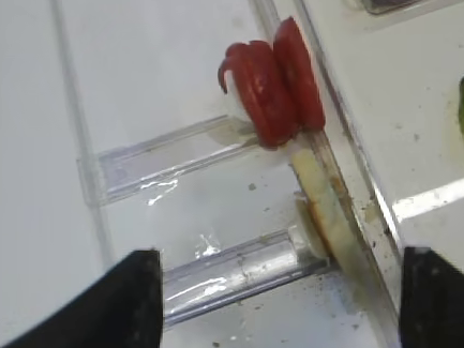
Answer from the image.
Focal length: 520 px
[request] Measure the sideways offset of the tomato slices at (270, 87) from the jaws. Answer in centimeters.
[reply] left: 0.4 centimeters
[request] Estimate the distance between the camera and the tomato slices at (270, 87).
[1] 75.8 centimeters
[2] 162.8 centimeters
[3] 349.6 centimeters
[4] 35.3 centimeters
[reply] 4
